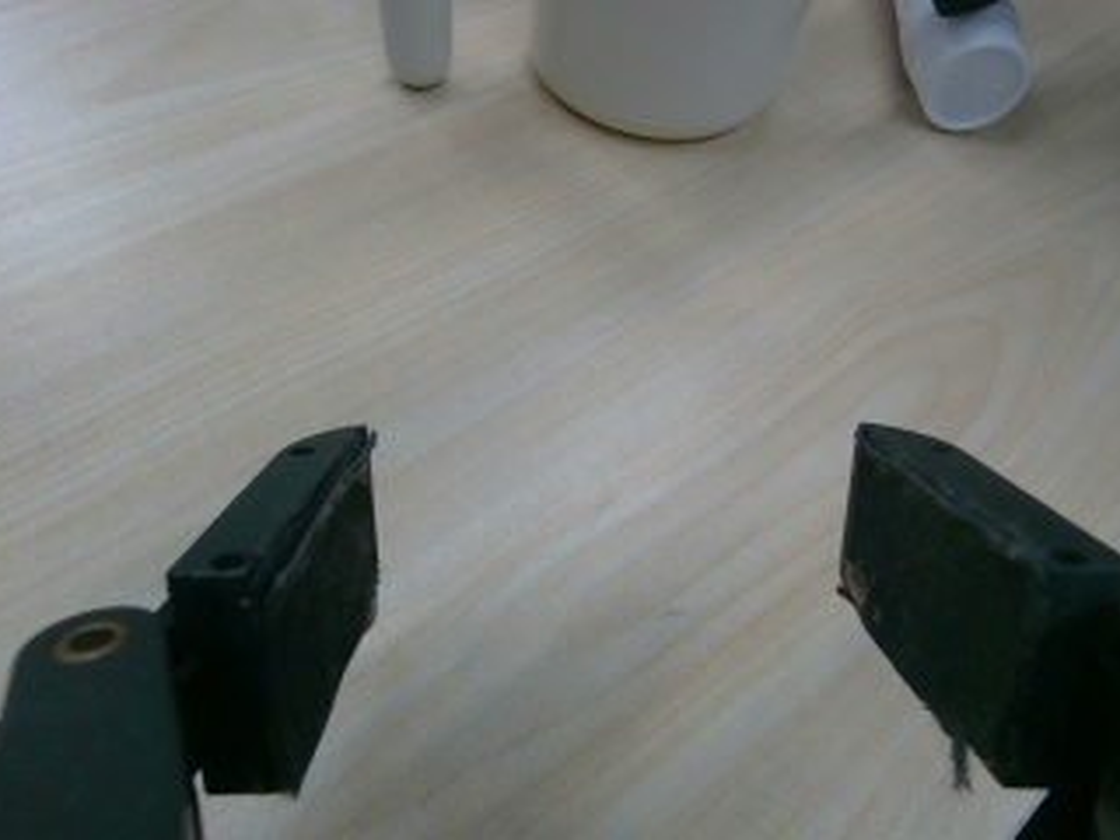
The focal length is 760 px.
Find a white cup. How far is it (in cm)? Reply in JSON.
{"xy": [663, 64], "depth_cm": 18.3}
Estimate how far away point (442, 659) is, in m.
0.123
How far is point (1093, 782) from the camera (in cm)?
6.8
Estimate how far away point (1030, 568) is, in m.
0.067
